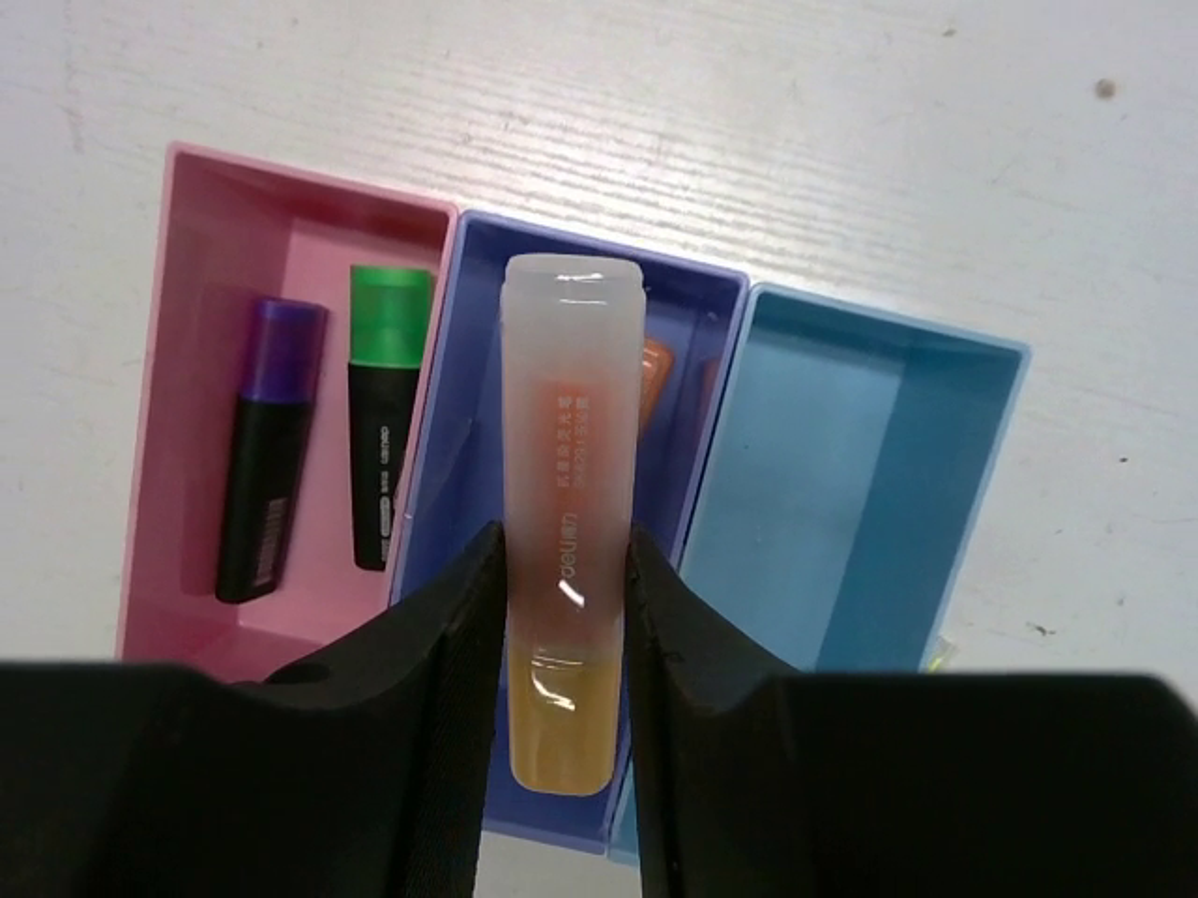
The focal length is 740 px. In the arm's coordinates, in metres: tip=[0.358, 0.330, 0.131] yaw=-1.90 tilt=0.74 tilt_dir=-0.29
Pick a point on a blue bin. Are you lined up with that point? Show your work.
Blue bin: pixel (435, 431)
Going straight down, the gripper lands at: (568, 541)
Offset right in the image ≈ -0.041 m
Offset up in the image ≈ 0.017 m
Image right, in the arm's axes = (cos(yaw), sin(yaw)) = (cos(-1.90), sin(-1.90)) = (-0.323, -0.946)
Image up, in the arm's axes = (-sin(yaw), cos(yaw)) = (0.946, -0.323)
Move = offset right · image right + offset up · image up = -0.041 · (-0.323, -0.946) + 0.017 · (0.946, -0.323) = (0.029, 0.033) m
Goal = tip + move = (0.358, 0.330) + (0.029, 0.033) = (0.387, 0.363) m
Length of the move = √(0.029² + 0.033²) = 0.044 m
Lined up (within 0.02 m)? 0.044 ≥ 0.02, so no
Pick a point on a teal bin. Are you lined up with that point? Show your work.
Teal bin: pixel (843, 487)
Going straight down, the gripper lands at: (568, 541)
Offset right in the image ≈ 0.089 m
Offset up in the image ≈ -0.009 m, ignoring height (the point only appears above the landing spot because of the viewpoint)
Image right, in the arm's axes = (cos(yaw), sin(yaw)) = (cos(-1.90), sin(-1.90)) = (-0.323, -0.946)
Image up, in the arm's axes = (-sin(yaw), cos(yaw)) = (0.946, -0.323)
Move = offset right · image right + offset up · image up = 0.089 · (-0.323, -0.946) + (-0.009) · (0.946, -0.323) = (-0.037, -0.081) m
Goal = tip + move = (0.358, 0.330) + (-0.037, -0.081) = (0.321, 0.249) m
Length of the move = √((-0.037)² + (-0.081)²) = 0.089 m
Lined up (within 0.02 m)? 0.089 ≥ 0.02, so no
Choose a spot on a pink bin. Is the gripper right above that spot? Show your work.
Pink bin: pixel (189, 281)
Going straight down, the gripper lands at: (568, 541)
Offset right in the image ≈ -0.107 m
Offset up in the image ≈ 0.056 m
Image right, in the arm's axes = (cos(yaw), sin(yaw)) = (cos(-1.90), sin(-1.90)) = (-0.323, -0.946)
Image up, in the arm's axes = (-sin(yaw), cos(yaw)) = (0.946, -0.323)
Move = offset right · image right + offset up · image up = -0.107 · (-0.323, -0.946) + 0.056 · (0.946, -0.323) = (0.088, 0.083) m
Goal = tip + move = (0.358, 0.330) + (0.088, 0.083) = (0.446, 0.413) m
Length of the move = √(0.088² + 0.083²) = 0.121 m
Lined up (within 0.02 m)? 0.121 ≥ 0.02, so no
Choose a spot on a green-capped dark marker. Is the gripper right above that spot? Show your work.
Green-capped dark marker: pixel (379, 421)
Going straight down, the gripper lands at: (568, 541)
Offset right in the image ≈ -0.072 m
Offset up in the image ≈ 0.015 m
Image right, in the arm's axes = (cos(yaw), sin(yaw)) = (cos(-1.90), sin(-1.90)) = (-0.323, -0.946)
Image up, in the arm's axes = (-sin(yaw), cos(yaw)) = (0.946, -0.323)
Move = offset right · image right + offset up · image up = -0.072 · (-0.323, -0.946) + 0.015 · (0.946, -0.323) = (0.037, 0.063) m
Goal = tip + move = (0.358, 0.330) + (0.037, 0.063) = (0.395, 0.393) m
Length of the move = √(0.037² + 0.063²) = 0.073 m
Lined up (within 0.02 m)? 0.073 ≥ 0.02, so no
